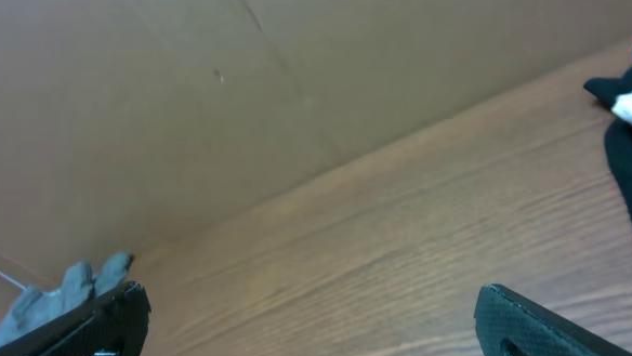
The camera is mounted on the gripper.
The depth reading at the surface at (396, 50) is 553 millimeters.
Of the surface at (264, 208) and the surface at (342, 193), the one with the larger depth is the surface at (264, 208).
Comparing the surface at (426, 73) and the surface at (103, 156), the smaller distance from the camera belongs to the surface at (426, 73).
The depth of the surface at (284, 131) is 630 millimeters.
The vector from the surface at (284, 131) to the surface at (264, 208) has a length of 156 millimeters.
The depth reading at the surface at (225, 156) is 657 millimeters.
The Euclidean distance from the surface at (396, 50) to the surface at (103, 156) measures 565 millimeters.
